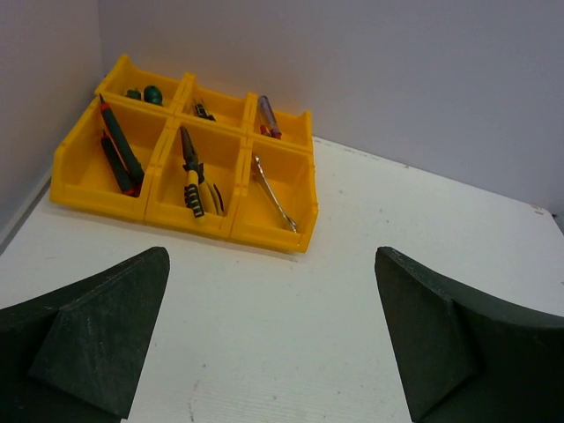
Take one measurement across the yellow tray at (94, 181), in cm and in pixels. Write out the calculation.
Real size ≈ 35.3 cm
Opposite edges: (76, 125), (315, 192)
Size in the image = √((315 - 76)² + (192 - 125)²) = 248 px
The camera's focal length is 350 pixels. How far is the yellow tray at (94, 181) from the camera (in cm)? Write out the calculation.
Distance = focal length × real size / size in the image = 350 × 35.3 / 248 = 49.8 cm
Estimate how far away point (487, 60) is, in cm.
63.5
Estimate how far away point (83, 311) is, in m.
0.087
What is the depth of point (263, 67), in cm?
65.7
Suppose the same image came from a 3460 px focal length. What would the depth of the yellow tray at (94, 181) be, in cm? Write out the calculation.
Distance = focal length × real size / size in the image = 3460 × 35.3 / 248 = 492.5 cm
